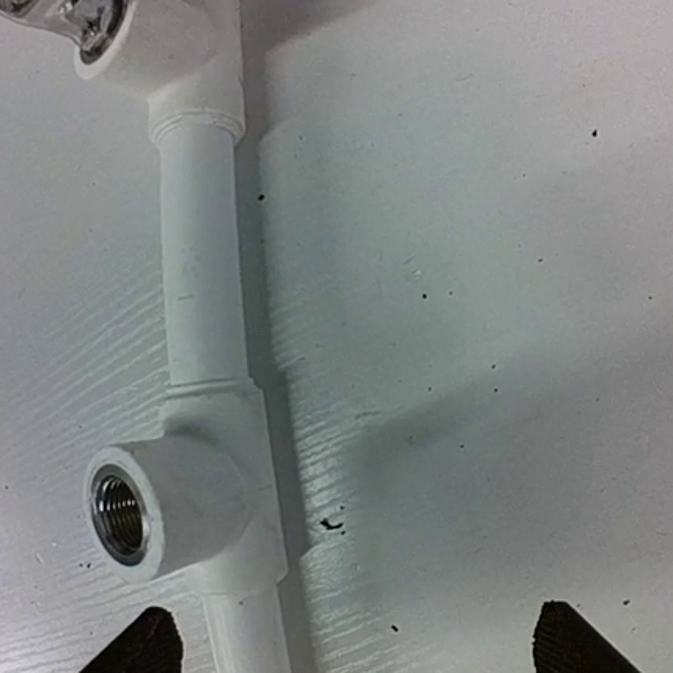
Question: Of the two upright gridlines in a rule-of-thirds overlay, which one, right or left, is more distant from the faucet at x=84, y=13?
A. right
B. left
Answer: A. right

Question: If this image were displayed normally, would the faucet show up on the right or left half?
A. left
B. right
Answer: A. left

